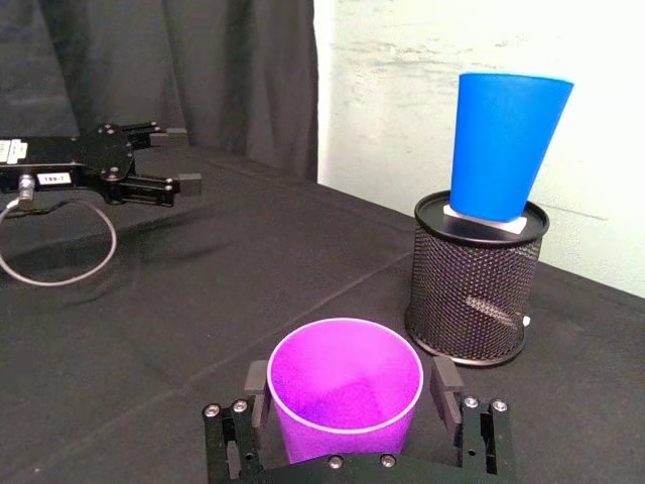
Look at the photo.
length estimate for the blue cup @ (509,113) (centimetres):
8.2
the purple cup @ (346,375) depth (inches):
6.7
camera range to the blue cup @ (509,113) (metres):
0.213
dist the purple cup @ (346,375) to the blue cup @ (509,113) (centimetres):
16.2
